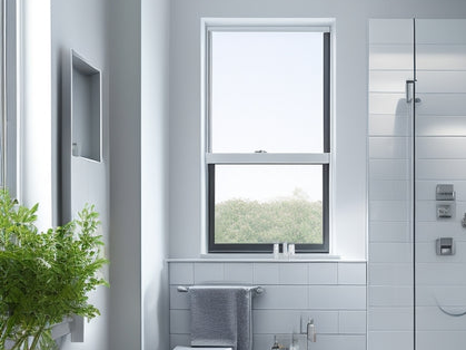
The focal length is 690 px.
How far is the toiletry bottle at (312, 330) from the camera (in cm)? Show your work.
Edge pixels: (310, 318), (311, 342)
Real size ≈ 14.1 cm
Size in the image = √((311 − 310)² + (342 − 318)²) = 24 px
Distance from the camera = focal length × real size ÷ size in the image = 690 × 14.1 ÷ 24 = 405.4 cm
